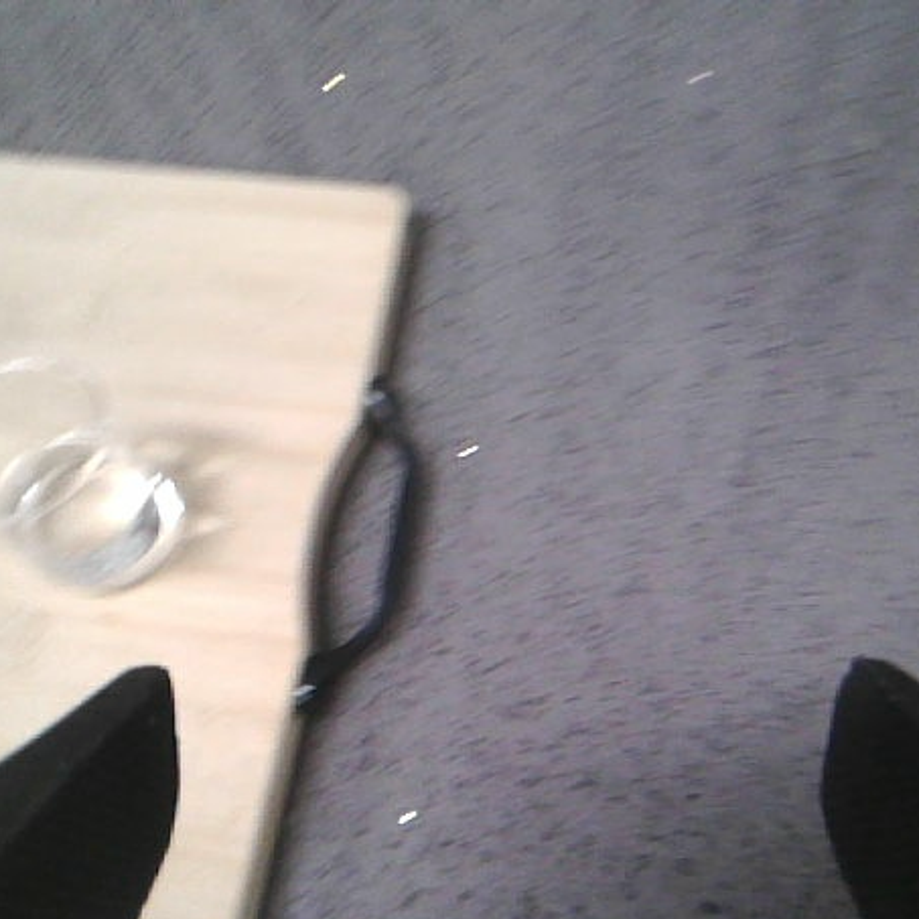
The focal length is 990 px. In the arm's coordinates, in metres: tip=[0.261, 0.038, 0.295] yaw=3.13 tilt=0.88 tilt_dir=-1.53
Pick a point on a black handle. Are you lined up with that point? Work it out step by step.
Black handle: pixel (329, 664)
Where the gripper would land, going straight down: (572, 909)
Gap right in the picture: about -0.066 m
Gap up in the picture: about 0.064 m
Picture right, in the arm's axes = (cos(yaw), sin(yaw)) = (cos(3.13), sin(3.13)) = (-1.000, 0.012)
Picture up, in the arm's axes = (-sin(yaw), cos(yaw)) = (-0.012, -1.000)
Move = gap right * picture right + gap up * picture up = -0.066 * (-1.000, 0.012) + 0.064 * (-0.012, -1.000) = (0.065, -0.065) m
Goal = tip + move = (0.261, 0.038) + (0.065, -0.065) = (0.326, -0.027) m
Length of the move = sqrt(0.065^2 + (-0.065)^2) = 0.092 m
Lined up (within 0.02 m)? 0.092 >= 0.02, so no
